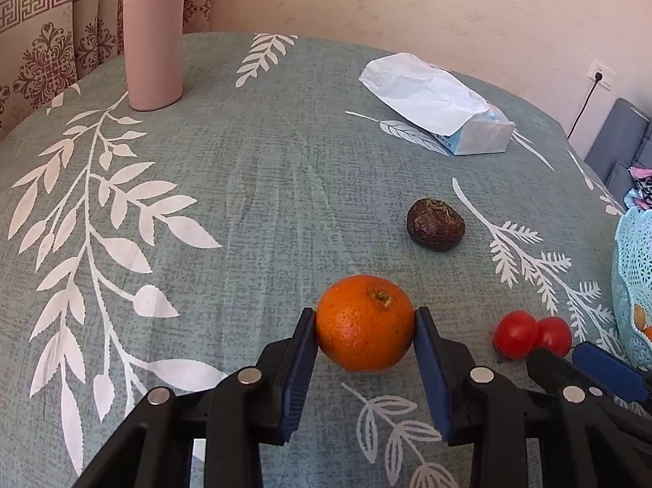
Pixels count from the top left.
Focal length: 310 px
<question>Give me the width of the dark wrinkled fruit at 435,225, please. (Unit: cm) Round it. Tell me briefly.</question>
<answer>Approximately 4 centimetres.</answer>
<question>is the orange at 364,317 thinner than 1.5 centimetres across</question>
<answer>No.</answer>
<question>From where the camera stands, is the orange at 364,317 or the pink bottle at 152,16 closer? Tell me briefly.</question>
<answer>Looks like the orange.</answer>
<question>Find the distance between the dark wrinkled fruit at 435,225 and the camera. (Unit: cm) Round it. Tell me briefly.</question>
<answer>Estimated at 19 centimetres.</answer>
